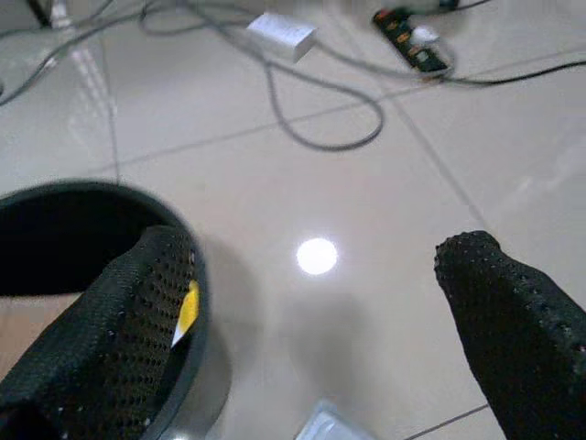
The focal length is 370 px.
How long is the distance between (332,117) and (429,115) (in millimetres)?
192

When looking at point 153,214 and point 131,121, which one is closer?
point 153,214

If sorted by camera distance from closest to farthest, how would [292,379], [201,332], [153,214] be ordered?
[201,332], [153,214], [292,379]

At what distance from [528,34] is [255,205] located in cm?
78.6

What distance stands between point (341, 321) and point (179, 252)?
1.509ft

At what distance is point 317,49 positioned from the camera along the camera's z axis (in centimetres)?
84.3

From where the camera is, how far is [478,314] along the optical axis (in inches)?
3.23

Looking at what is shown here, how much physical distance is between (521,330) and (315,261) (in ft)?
1.651

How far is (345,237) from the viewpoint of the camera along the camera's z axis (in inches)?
23.18

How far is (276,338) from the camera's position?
1.656 ft

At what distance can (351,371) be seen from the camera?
48.5cm

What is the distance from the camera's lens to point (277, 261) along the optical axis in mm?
567

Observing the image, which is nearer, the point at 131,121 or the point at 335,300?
the point at 335,300

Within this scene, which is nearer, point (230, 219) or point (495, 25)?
point (230, 219)

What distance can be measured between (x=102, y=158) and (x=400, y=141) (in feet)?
1.831

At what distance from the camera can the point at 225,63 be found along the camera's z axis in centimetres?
82.0

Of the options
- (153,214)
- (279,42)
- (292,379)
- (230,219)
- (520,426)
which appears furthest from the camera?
(279,42)

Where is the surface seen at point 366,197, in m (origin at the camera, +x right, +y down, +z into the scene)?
(0.125, -0.033, 0.630)

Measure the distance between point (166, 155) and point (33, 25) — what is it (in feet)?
1.856

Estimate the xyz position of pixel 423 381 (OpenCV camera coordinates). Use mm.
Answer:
(168, 213, 478)

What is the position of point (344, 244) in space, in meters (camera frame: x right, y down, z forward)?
(0.081, 0.043, 0.583)

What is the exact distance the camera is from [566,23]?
0.896m

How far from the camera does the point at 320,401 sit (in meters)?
0.466
